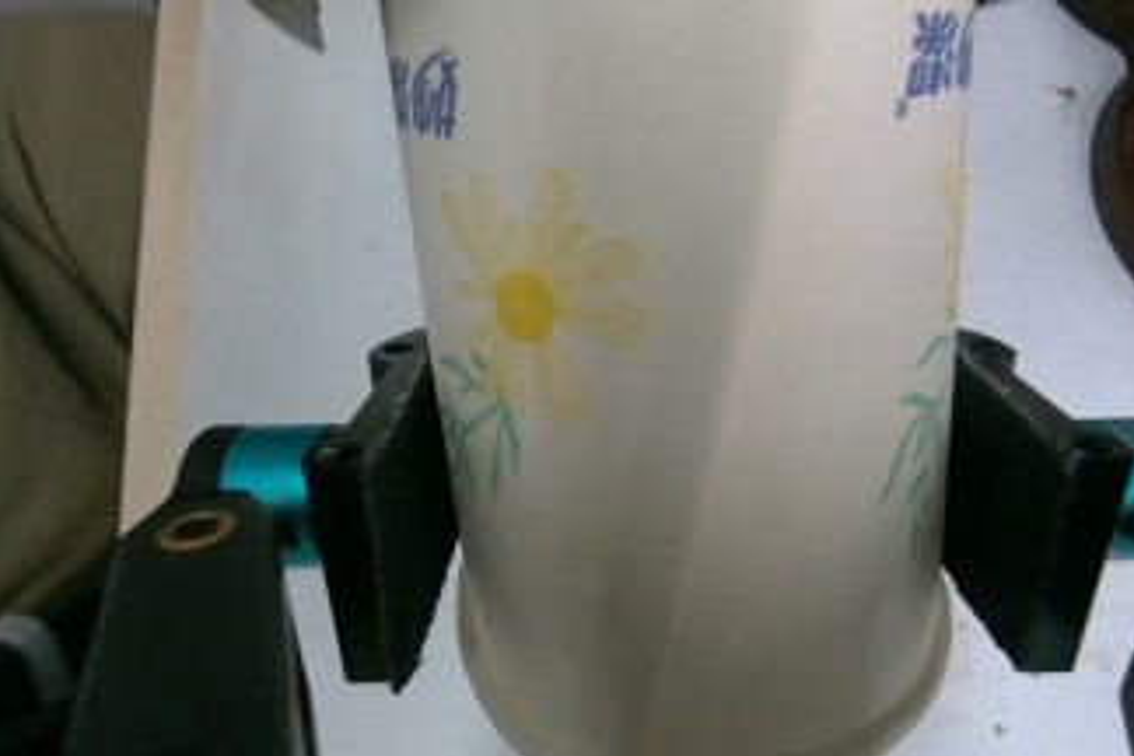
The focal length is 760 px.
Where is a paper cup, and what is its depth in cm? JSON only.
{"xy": [680, 159], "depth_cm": 6.6}
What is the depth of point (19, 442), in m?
0.245
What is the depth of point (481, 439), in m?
0.083
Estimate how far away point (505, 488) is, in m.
0.083
